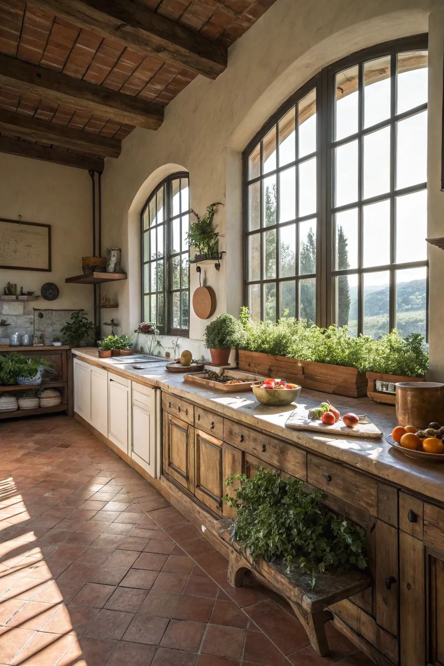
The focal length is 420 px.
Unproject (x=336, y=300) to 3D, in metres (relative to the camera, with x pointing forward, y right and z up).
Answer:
(3.00, 0.82, 0.23)

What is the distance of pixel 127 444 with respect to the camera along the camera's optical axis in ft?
13.1

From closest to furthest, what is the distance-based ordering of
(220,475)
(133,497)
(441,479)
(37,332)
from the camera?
(441,479) → (220,475) → (133,497) → (37,332)

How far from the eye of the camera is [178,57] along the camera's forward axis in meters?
3.65

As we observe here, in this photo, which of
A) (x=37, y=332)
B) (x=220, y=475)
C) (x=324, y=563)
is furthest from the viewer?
(x=37, y=332)

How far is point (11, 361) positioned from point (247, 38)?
459 cm

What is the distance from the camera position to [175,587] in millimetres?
2254

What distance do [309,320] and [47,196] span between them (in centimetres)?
510

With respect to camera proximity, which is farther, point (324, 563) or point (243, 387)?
point (243, 387)

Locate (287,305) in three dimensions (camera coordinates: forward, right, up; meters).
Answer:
(3.44, 0.54, 0.23)

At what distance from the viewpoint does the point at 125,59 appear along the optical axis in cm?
409

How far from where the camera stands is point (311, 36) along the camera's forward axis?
289cm

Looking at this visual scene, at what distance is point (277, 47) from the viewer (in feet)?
10.5

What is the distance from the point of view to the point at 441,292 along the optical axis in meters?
2.14

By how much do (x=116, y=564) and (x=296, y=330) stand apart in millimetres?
1916

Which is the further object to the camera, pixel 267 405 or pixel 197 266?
pixel 197 266

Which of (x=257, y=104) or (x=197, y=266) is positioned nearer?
(x=257, y=104)

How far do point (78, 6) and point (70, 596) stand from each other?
3870 millimetres

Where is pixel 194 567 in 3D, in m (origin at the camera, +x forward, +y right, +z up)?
(2.44, -0.16, -1.37)

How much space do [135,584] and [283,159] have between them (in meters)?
3.20

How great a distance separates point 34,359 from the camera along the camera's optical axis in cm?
573

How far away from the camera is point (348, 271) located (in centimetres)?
289

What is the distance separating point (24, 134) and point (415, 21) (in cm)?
486
